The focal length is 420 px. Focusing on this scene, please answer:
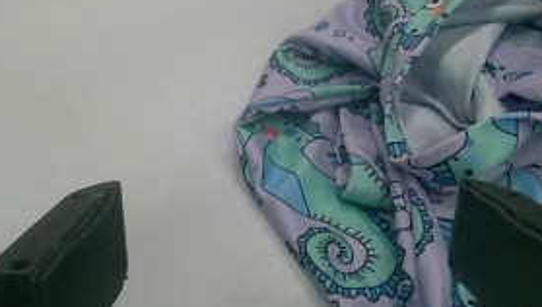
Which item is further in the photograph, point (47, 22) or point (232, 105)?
point (47, 22)

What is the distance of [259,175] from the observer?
0.178m

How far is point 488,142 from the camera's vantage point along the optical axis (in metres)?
0.158

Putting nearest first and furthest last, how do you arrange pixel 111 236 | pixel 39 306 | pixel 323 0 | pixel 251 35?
1. pixel 39 306
2. pixel 111 236
3. pixel 251 35
4. pixel 323 0

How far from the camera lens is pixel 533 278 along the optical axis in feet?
0.244

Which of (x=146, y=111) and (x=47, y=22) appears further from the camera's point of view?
(x=47, y=22)

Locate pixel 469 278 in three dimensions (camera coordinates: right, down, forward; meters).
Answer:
(0.042, 0.026, 0.090)

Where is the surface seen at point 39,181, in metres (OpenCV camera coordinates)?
(-0.098, 0.012, 0.172)

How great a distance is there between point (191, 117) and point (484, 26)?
0.141 meters

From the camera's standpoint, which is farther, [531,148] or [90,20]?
[90,20]

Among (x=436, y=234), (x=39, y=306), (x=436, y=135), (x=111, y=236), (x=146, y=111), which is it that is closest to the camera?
(x=39, y=306)

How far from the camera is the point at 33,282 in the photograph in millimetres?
58

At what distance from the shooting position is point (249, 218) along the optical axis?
0.543ft

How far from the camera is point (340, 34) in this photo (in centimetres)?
22.7

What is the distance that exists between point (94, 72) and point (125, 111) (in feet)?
0.142

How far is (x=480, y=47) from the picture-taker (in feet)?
0.621

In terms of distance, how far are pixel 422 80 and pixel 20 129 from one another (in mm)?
190

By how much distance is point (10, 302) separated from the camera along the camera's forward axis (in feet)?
0.190

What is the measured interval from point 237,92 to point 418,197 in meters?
0.108

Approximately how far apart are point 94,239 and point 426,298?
4.45 inches

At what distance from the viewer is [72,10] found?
28.8cm

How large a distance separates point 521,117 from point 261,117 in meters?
0.104

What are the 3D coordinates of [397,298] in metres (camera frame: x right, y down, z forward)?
(0.043, 0.049, 0.143)
